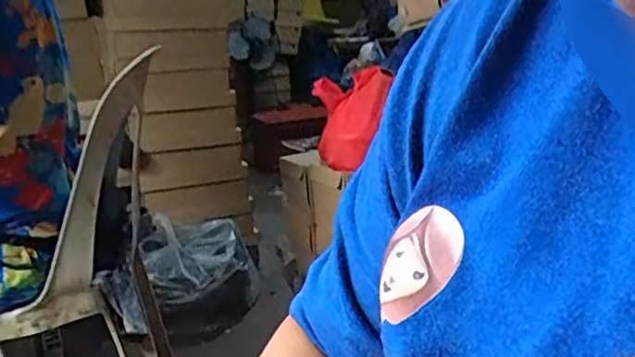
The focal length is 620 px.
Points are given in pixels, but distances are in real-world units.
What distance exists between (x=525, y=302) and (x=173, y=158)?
181.0cm

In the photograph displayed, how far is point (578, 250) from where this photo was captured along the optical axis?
175 mm

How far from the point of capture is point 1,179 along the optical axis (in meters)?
0.89

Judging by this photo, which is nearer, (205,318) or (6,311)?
(6,311)

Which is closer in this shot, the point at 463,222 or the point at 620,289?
the point at 620,289

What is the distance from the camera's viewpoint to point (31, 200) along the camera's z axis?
35.95 inches

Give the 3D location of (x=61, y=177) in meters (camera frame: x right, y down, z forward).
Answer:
(-0.379, -0.002, 0.917)

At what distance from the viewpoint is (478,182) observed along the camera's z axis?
0.21 meters

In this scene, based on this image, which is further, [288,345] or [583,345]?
[288,345]

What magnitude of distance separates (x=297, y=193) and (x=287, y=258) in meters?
0.46

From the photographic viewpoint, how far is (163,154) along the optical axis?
6.181ft

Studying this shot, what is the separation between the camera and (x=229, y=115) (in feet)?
6.95

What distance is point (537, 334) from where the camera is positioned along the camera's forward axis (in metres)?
0.17

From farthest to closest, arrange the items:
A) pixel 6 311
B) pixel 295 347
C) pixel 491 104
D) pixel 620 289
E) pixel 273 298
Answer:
pixel 273 298 → pixel 6 311 → pixel 295 347 → pixel 491 104 → pixel 620 289

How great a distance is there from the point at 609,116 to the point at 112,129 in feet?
2.78

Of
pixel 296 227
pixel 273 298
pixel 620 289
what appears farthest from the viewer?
pixel 273 298

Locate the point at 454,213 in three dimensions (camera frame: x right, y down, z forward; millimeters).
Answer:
(48, 12, 217)

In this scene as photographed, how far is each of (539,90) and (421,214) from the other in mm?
62

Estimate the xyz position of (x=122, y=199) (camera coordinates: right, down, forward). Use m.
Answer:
(-0.553, 0.059, 1.757)

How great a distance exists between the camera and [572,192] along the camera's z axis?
0.589ft

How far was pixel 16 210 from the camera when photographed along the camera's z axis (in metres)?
0.90

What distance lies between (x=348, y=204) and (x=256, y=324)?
1.52 m

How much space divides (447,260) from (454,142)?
4.0 cm
